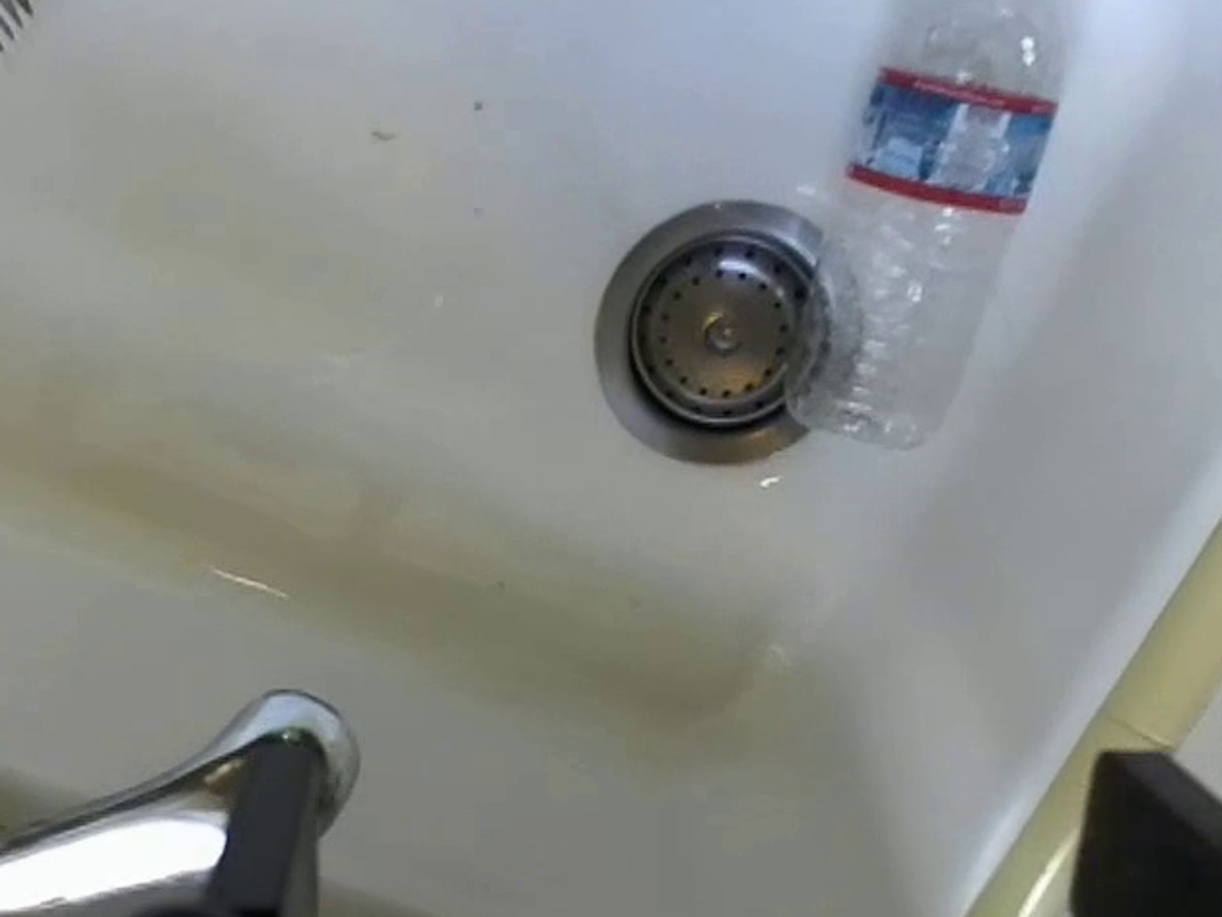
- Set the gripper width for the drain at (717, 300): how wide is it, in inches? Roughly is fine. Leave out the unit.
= 4
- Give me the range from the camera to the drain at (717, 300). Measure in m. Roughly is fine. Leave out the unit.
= 0.61
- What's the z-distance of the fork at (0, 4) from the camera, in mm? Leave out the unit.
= 575
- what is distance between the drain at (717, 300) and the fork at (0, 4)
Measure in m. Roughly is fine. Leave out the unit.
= 0.32
